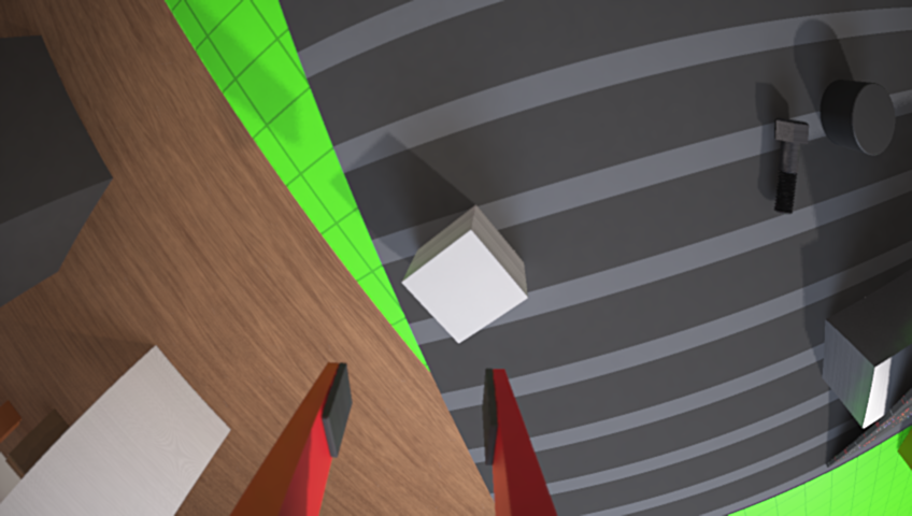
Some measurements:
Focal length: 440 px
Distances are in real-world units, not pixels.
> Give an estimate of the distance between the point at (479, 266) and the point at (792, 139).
About 5.7 in.
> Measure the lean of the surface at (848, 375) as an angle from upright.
About 0°.
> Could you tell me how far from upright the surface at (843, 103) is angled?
About 0°.
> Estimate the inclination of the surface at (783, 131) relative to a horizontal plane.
About 60°.
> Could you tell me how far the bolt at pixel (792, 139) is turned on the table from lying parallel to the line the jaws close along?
About 84°.
